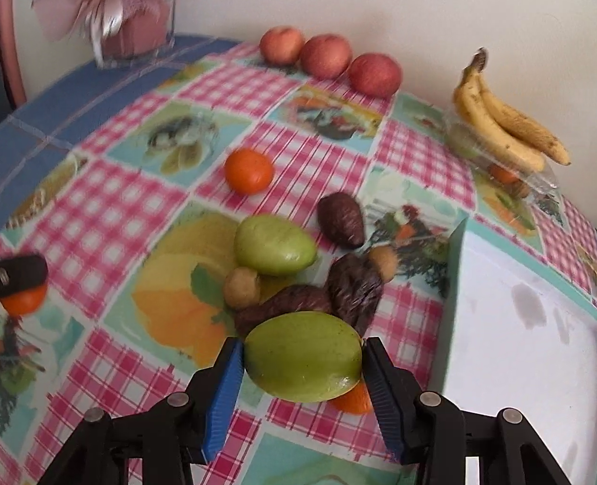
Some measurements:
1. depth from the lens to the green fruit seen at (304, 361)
10.1 centimeters
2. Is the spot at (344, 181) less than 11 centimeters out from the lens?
nope
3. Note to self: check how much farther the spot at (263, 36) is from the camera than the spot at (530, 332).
17.3 centimeters
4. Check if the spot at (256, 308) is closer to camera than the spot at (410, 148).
yep
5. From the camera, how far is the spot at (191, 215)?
20.7 centimeters
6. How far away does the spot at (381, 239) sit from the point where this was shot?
22.7 centimeters
